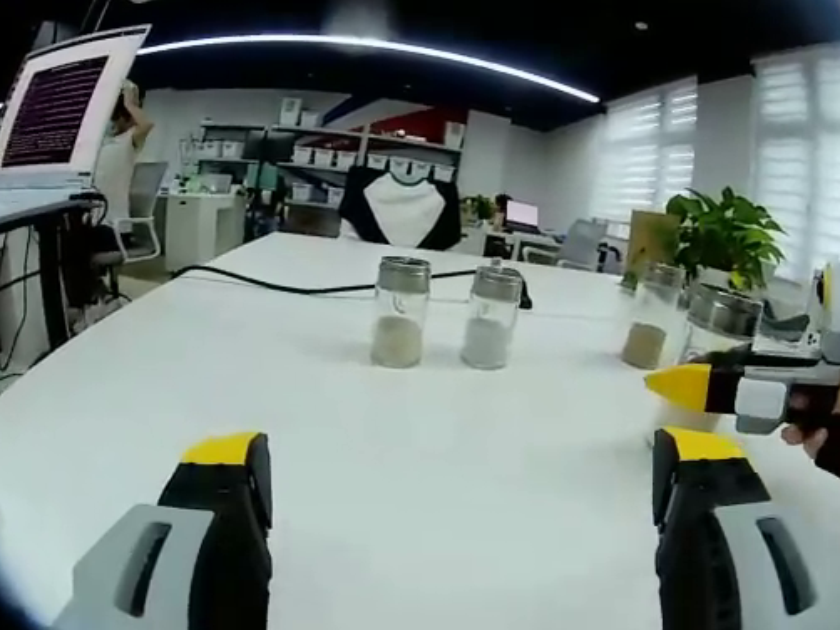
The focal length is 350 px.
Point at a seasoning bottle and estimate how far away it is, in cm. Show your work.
Pixel: (404, 285)
Edge pixels: (377, 311), (425, 314)
Size in pixels = sqrt((425 - 377)^2 + (314 - 311)^2) = 48 px
Actual size ≈ 4.0 cm
Distance from the camera = focal length * actual size / size in pixels = 350 * 4.0 / 48 = 29.2 cm
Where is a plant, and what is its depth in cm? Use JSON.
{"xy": [727, 235], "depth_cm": 73.1}
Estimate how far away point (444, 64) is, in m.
3.88
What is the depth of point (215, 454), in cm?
7.4
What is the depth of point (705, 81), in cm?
220.2
